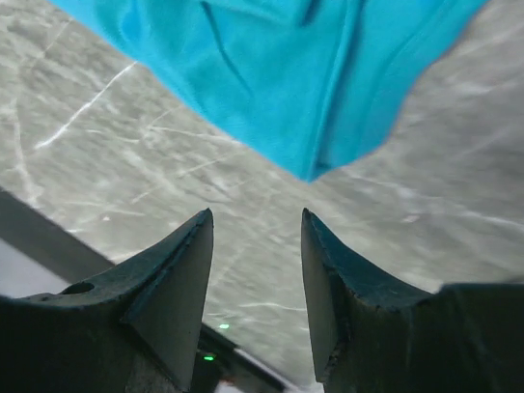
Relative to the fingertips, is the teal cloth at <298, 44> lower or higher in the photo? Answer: Higher.
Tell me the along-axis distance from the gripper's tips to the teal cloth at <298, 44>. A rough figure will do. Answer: Roughly 0.06 meters.
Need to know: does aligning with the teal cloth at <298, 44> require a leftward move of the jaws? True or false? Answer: False.
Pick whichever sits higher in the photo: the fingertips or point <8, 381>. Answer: The fingertips.
